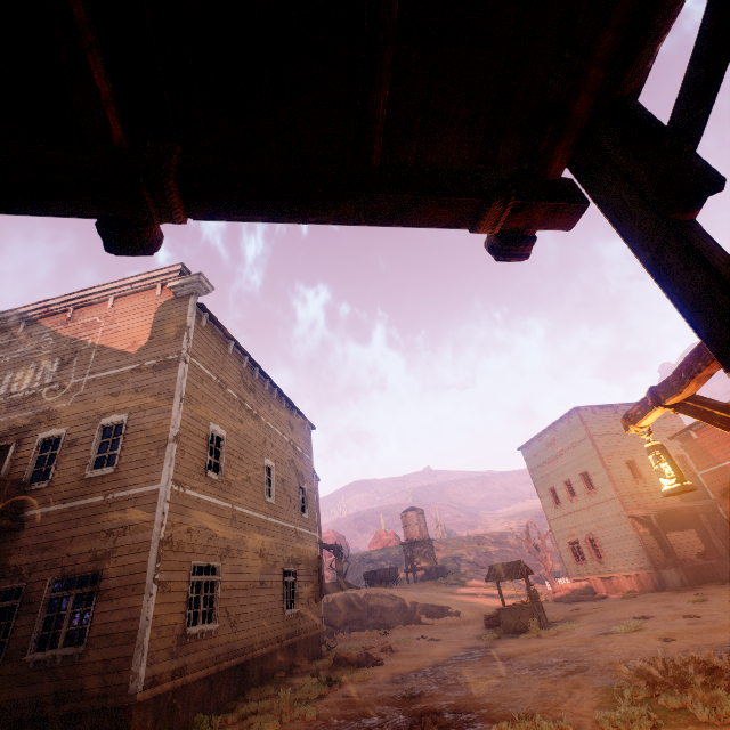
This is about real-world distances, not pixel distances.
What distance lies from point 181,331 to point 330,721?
1076 cm

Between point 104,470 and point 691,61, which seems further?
point 104,470

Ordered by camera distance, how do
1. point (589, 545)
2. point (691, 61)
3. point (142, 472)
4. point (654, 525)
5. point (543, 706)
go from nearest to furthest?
1. point (691, 61)
2. point (543, 706)
3. point (142, 472)
4. point (654, 525)
5. point (589, 545)

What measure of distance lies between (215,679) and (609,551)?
2454cm

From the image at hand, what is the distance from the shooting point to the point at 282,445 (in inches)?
682

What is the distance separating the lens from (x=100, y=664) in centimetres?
746

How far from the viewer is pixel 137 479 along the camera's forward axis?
9430 millimetres

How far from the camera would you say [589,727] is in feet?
17.1

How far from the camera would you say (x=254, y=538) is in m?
12.9

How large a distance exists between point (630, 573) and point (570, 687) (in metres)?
20.5

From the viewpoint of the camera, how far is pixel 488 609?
2069 cm

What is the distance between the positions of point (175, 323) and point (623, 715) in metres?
13.7

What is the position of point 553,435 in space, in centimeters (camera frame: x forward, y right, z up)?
(2827, 1462, -543)

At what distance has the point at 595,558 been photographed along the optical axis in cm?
2472

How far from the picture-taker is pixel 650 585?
21.0 meters

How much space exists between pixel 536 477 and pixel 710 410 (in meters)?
31.8

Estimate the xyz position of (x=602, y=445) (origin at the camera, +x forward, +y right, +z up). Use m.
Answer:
(24.52, 15.97, -5.40)

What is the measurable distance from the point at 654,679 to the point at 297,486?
14.6m

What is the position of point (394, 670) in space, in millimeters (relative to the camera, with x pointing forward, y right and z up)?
(10969, 874, -9169)

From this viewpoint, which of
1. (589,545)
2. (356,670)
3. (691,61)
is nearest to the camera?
(691,61)

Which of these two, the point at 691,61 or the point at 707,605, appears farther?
the point at 707,605

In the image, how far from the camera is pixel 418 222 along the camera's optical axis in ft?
5.50
